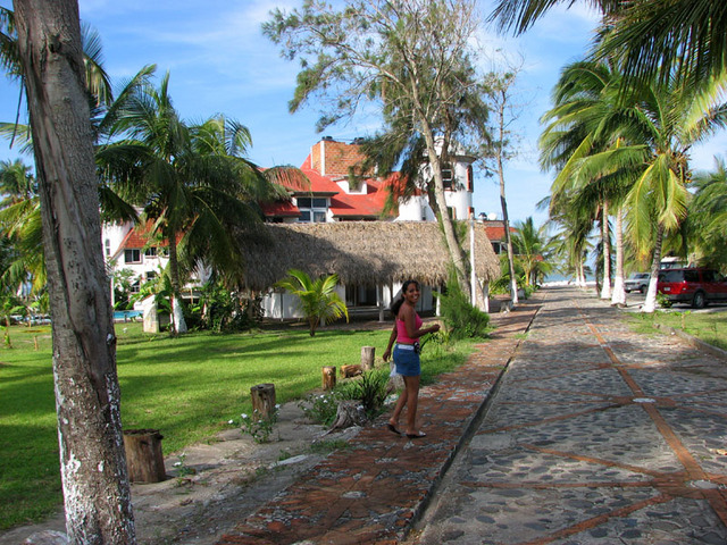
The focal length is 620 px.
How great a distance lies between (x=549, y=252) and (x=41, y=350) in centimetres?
5891

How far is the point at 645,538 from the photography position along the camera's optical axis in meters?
4.00

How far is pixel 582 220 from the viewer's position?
1278 inches

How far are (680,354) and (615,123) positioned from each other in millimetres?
10239

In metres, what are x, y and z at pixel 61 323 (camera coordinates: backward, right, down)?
(-3.23, -1.56, 0.26)

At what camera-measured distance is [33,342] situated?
20.3m

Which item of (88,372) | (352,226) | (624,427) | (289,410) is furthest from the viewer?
(352,226)

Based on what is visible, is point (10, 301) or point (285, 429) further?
point (10, 301)

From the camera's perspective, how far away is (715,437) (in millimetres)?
6168

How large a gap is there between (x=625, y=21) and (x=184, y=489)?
6821 millimetres

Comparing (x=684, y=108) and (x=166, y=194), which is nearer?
(x=684, y=108)

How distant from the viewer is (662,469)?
5293mm

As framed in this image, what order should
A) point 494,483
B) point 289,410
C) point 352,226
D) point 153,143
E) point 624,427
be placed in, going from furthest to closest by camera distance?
point 352,226 > point 153,143 > point 289,410 > point 624,427 > point 494,483

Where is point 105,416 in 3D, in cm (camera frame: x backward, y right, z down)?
(-331, -137, 76)

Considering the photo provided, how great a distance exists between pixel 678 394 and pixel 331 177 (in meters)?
35.1

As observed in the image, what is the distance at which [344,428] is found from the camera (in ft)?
23.8

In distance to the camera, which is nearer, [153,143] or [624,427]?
[624,427]

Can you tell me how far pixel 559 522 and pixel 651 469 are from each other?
58.2 inches

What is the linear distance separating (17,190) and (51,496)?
50.1 meters

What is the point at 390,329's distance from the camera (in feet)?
70.8

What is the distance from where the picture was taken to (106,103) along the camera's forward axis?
53.4 feet

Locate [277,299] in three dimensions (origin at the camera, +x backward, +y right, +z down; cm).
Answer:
(-2559, -352, 110)

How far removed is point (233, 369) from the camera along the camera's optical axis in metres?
12.6
